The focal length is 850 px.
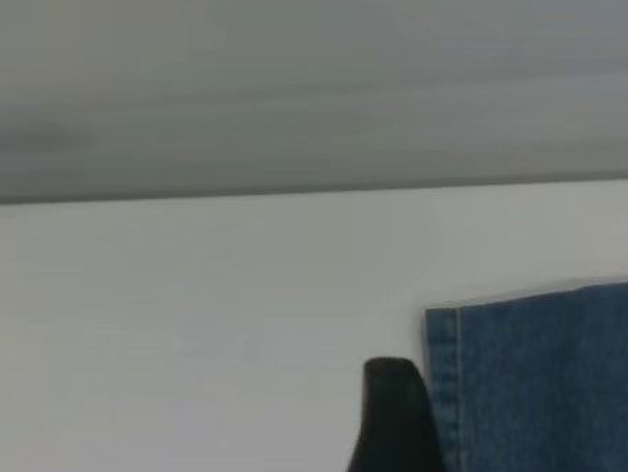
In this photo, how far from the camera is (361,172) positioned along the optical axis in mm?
592

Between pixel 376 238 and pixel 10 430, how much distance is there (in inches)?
9.25

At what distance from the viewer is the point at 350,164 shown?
1.925 feet

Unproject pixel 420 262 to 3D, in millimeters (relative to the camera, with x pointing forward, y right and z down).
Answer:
(513, 63, 16)

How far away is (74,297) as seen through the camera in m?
0.497

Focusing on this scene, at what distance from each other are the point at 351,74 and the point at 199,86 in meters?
0.092

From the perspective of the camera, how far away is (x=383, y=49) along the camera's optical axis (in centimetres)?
49.9

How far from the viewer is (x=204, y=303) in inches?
19.57

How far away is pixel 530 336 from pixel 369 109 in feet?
0.575

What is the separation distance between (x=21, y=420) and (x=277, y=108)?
9.43 inches

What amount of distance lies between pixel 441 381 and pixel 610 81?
0.226 meters

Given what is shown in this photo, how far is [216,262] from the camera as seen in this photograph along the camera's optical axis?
0.511m

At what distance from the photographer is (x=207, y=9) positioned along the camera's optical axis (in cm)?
44.5

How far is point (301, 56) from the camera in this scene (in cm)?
49.5

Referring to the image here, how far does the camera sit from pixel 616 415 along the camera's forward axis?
1.501 ft

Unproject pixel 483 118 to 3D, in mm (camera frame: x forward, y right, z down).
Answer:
(570, 111, -77)

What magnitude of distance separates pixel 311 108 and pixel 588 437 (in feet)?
0.822

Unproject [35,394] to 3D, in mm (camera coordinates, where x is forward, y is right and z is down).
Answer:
(467, -153, 87)

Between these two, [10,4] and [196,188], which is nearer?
[10,4]

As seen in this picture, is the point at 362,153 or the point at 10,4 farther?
the point at 362,153
